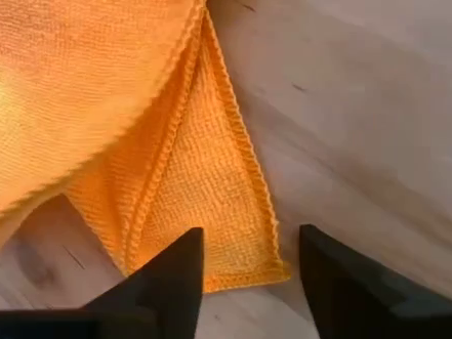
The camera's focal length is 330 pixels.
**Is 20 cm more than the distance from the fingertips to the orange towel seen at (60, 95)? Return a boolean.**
true

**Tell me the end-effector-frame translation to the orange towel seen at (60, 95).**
7.2 cm to the left / 4.3 cm up / 3.3 cm forward

